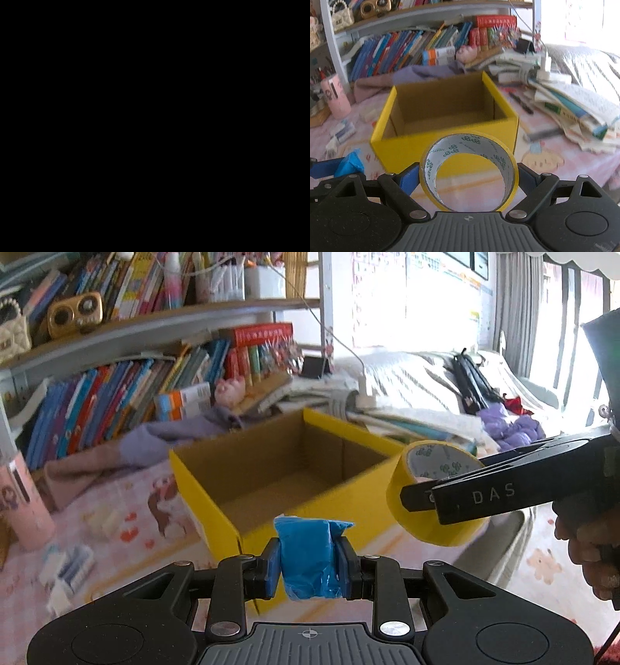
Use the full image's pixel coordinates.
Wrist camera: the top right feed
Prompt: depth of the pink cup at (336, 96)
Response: Approximately 19.0 inches.

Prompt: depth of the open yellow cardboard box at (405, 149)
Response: Approximately 9.7 inches.

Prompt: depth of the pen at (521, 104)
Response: Approximately 19.9 inches.

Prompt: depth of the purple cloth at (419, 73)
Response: Approximately 26.9 inches.

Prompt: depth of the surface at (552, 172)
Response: Approximately 12.1 inches.

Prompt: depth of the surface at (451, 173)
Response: Approximately 12.3 inches.

